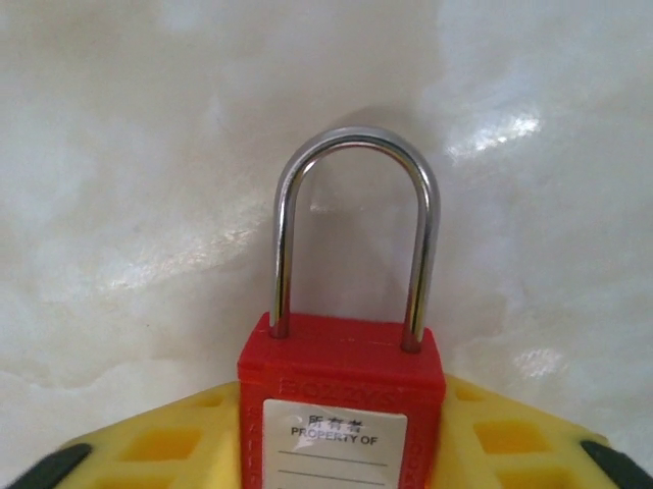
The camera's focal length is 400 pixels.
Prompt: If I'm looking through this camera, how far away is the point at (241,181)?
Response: 8.4 centimetres.

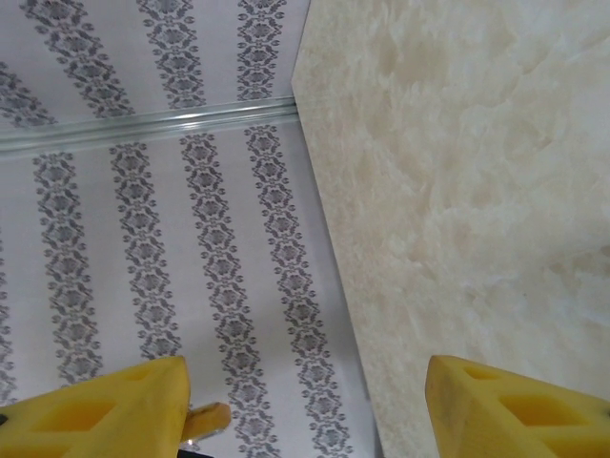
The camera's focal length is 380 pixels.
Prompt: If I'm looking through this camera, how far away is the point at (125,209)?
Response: 71.5 centimetres.

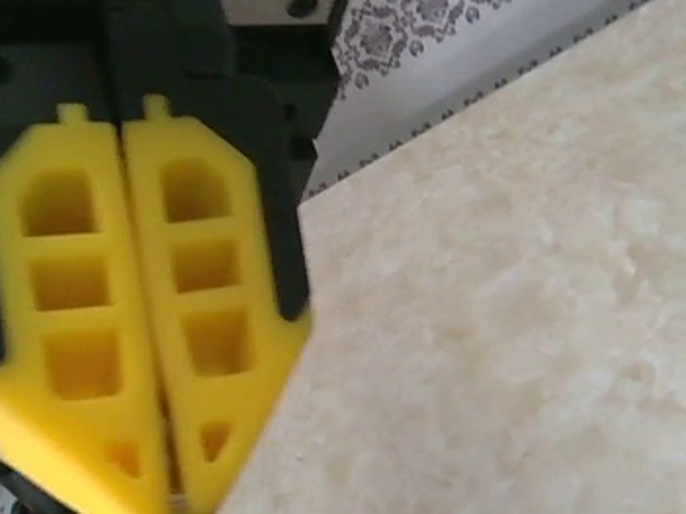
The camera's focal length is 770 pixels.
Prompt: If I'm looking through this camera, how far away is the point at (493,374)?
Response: 43.0 centimetres.

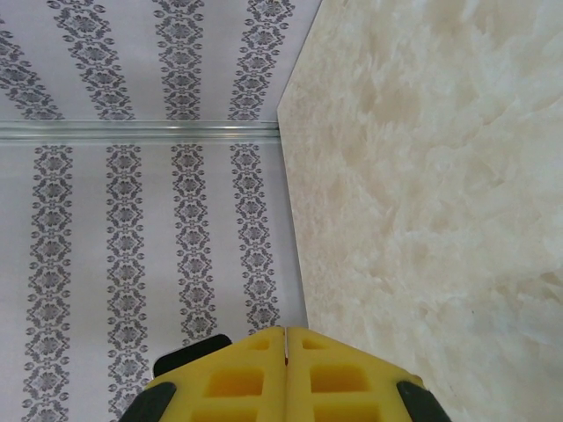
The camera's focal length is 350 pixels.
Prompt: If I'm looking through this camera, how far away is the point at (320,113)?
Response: 53.6 centimetres.

